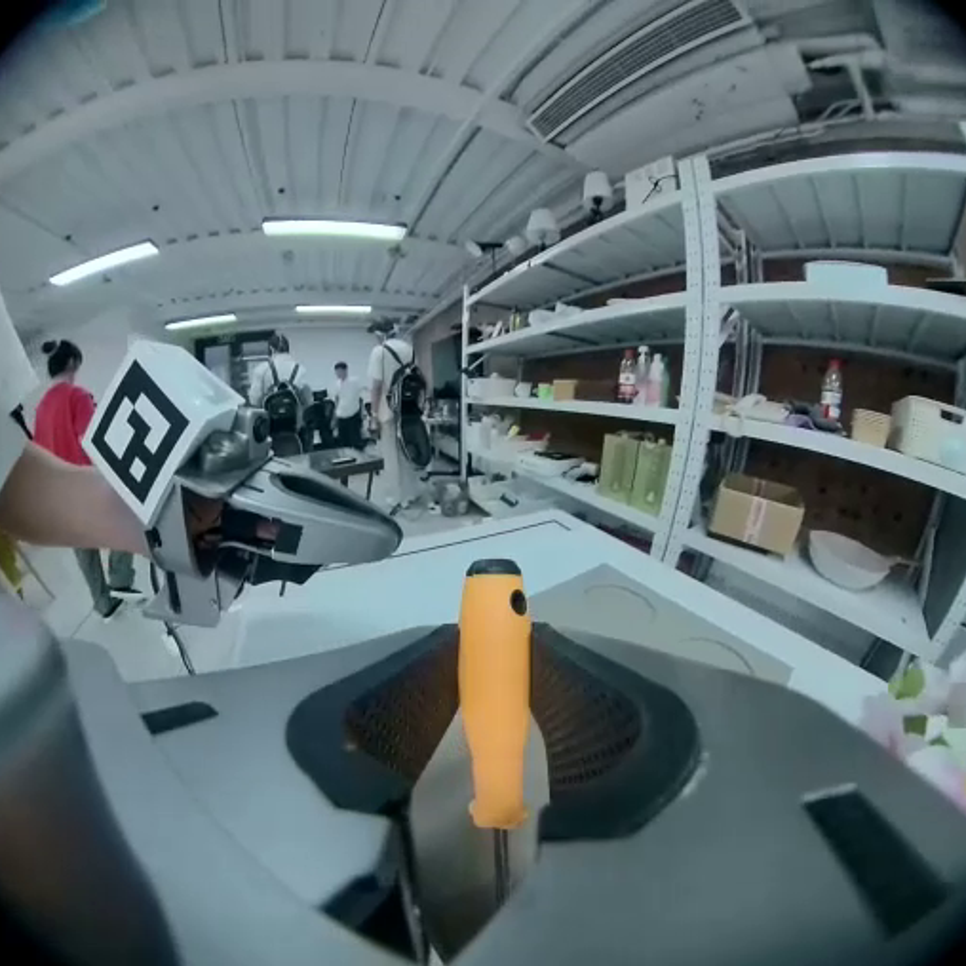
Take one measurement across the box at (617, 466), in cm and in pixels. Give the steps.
Physical size ≈ 28.7 cm
Endpoints: (612, 497), (623, 433)
Size in the image = √((623 - 612)² + (497 - 433)²) = 65 px
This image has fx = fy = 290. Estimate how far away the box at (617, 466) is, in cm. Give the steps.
Distance = focal length × physical size / size in the image = 290 × 28.7 / 65 = 128.0 cm
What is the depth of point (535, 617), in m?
0.26
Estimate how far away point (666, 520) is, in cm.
99.3
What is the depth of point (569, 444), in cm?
223.5
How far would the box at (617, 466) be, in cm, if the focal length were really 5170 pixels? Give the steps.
Distance = focal length × physical size / size in the image = 5170 × 28.7 / 65 = 2282.8 cm
